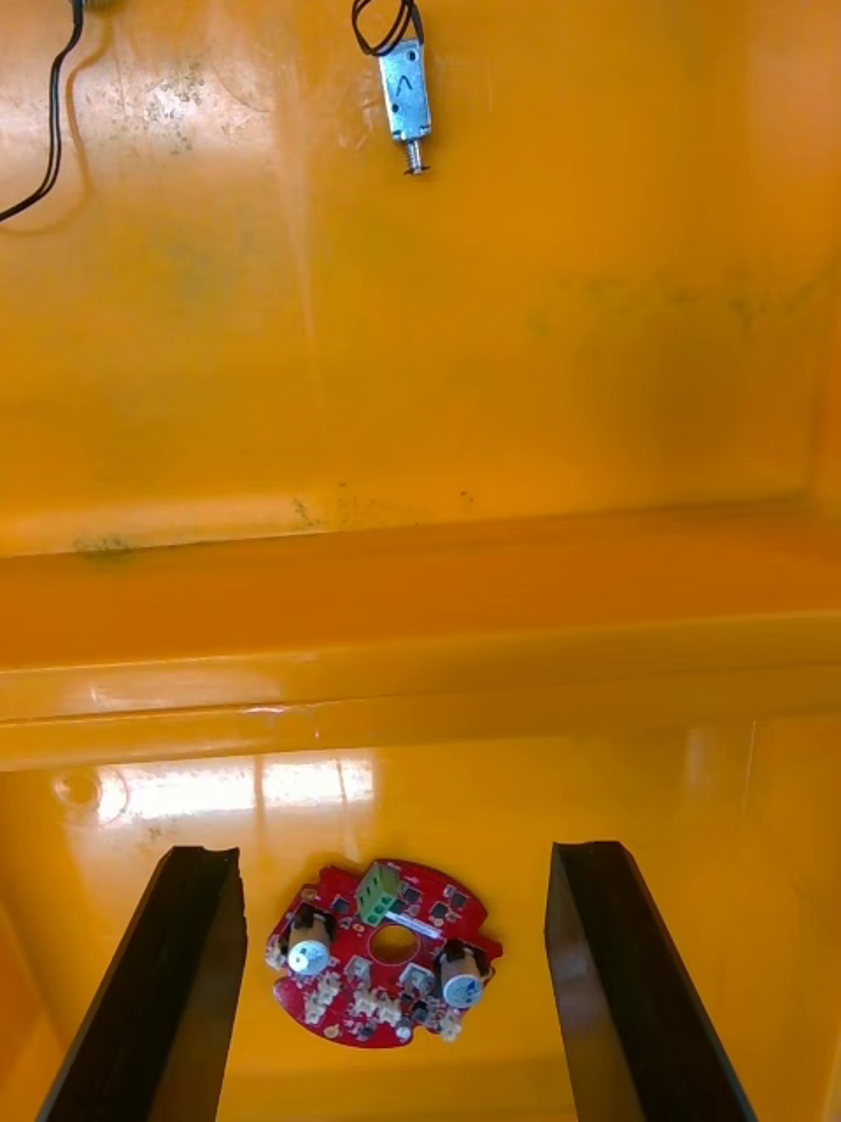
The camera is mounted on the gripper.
is the circuit board thinner than 20 centimeters across
(Y/N) Y
Need depth of the circuit board from the camera. 27.9 centimeters
